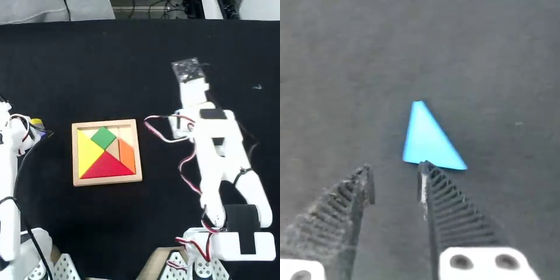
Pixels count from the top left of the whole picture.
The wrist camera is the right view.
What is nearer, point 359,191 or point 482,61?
point 359,191

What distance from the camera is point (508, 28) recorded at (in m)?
0.17

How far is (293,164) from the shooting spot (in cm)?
15.3

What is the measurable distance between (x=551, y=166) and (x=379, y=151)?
105 mm

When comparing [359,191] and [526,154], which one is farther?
[526,154]

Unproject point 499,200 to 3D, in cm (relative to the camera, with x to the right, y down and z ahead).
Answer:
(4.8, 3.7, 17.3)

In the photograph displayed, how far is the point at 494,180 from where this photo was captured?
17.2 centimetres

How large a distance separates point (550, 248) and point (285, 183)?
166mm

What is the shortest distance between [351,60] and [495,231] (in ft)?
0.38

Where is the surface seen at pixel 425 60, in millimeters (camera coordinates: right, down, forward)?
(3, -47, 161)

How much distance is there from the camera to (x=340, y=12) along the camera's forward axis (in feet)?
0.50

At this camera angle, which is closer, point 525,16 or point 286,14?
point 286,14

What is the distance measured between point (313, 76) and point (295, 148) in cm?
4.3

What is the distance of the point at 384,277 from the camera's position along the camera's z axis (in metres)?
0.17

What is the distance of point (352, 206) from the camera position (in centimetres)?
9.9

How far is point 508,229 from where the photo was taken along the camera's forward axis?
6.89 inches

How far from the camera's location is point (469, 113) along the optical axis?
6.58 inches
